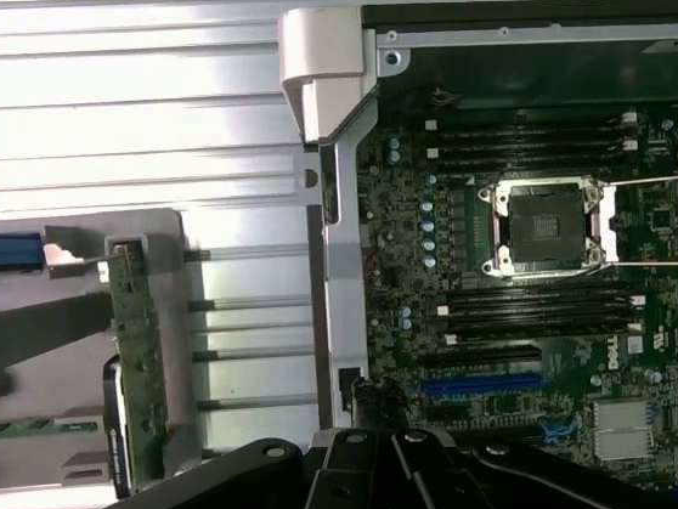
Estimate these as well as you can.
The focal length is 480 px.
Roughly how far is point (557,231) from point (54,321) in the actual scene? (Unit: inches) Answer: About 13.9 inches.
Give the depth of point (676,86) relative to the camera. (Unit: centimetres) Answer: About 31.5 centimetres.
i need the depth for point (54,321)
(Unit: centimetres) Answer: About 30.5 centimetres.
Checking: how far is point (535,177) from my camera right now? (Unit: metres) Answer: About 0.354 metres.
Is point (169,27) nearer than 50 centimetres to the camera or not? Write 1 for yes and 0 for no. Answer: 1
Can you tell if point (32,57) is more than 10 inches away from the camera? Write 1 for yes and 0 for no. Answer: 1
